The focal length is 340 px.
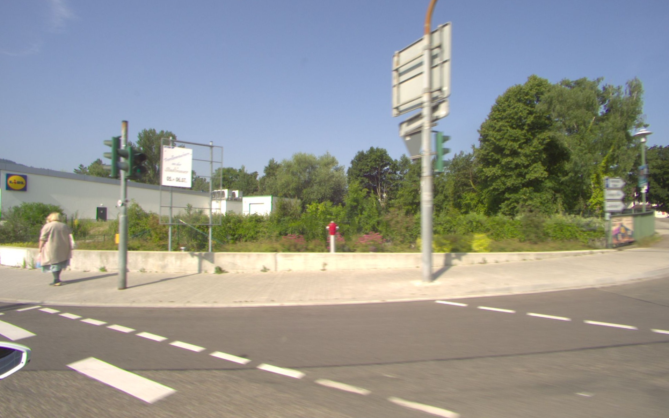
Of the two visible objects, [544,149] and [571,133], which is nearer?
[571,133]

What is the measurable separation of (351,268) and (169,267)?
16.1ft

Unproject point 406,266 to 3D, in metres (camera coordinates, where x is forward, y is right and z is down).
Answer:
(9.00, 1.90, 1.45)

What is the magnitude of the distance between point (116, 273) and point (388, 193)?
172 feet

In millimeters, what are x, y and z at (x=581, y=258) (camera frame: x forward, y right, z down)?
(9368, 6750, 1321)

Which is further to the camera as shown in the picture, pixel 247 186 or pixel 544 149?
pixel 247 186

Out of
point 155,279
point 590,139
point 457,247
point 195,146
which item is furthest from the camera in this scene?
point 590,139

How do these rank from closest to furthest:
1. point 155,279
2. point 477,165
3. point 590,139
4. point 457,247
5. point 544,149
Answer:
point 155,279 → point 457,247 → point 590,139 → point 544,149 → point 477,165

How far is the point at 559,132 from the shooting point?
3566 centimetres

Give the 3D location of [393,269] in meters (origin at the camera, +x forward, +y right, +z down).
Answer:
(8.88, 1.54, 1.50)

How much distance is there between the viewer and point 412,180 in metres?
52.3

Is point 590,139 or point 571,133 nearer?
point 590,139

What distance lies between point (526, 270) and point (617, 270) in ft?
6.25

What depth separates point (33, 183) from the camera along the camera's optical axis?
146 ft

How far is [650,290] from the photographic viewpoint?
6.33 m

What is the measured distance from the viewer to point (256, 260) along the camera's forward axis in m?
9.02

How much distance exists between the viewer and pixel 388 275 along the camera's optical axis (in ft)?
26.7

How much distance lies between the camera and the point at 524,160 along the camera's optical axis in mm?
38328

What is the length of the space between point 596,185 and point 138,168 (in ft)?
135

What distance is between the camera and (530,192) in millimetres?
38299

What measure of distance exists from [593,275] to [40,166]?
5869cm

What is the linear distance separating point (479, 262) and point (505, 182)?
114 feet

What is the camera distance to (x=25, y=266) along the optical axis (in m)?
10.4
